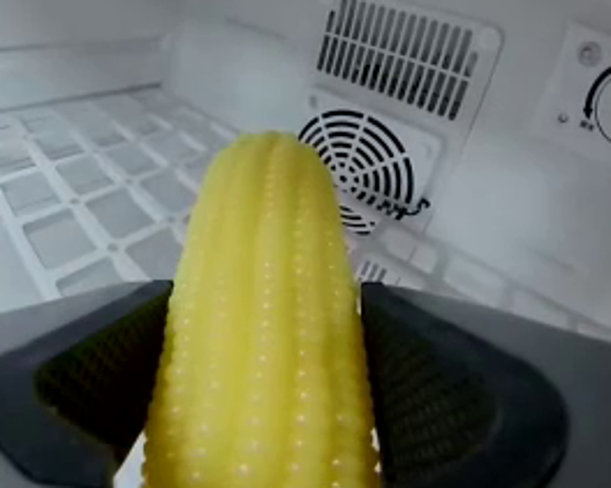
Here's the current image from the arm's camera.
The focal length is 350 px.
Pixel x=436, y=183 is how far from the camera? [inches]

7.5

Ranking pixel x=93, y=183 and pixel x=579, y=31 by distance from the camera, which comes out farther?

pixel x=93, y=183

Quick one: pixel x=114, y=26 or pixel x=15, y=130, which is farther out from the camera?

pixel x=114, y=26

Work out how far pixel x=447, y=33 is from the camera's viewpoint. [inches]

5.8

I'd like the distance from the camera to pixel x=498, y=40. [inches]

5.4

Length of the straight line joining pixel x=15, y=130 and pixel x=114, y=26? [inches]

4.0

